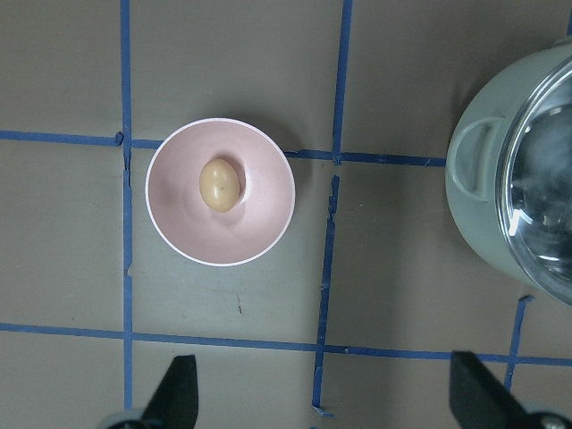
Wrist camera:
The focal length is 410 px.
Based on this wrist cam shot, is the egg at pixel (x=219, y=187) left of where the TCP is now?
yes
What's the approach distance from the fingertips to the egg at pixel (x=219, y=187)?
28.7 centimeters
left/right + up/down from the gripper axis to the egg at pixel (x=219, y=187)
left by 8.6 centimeters, then up by 5.8 centimeters
